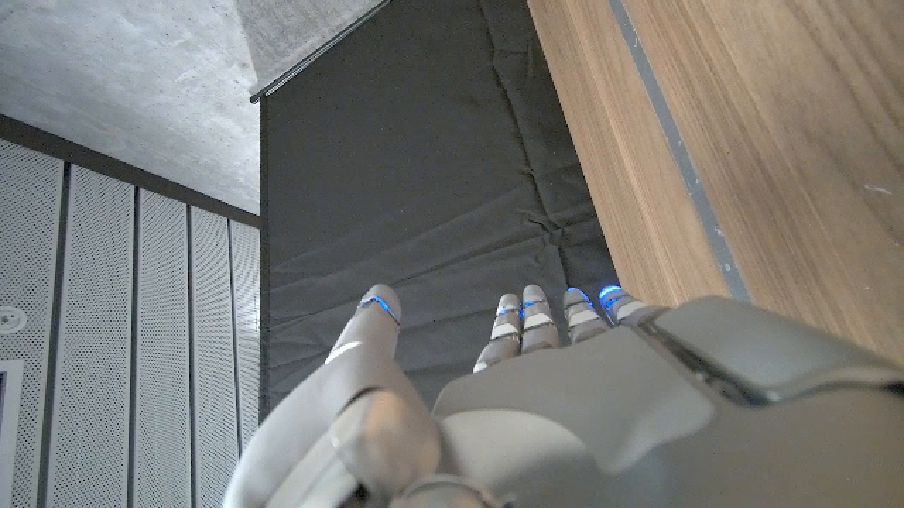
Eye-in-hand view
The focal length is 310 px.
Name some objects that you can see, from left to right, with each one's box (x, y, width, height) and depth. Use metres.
- black fabric curtain: [261, 0, 355, 412]; 0.742 m
- wooden panel: [530, 0, 197, 305]; 0.301 m

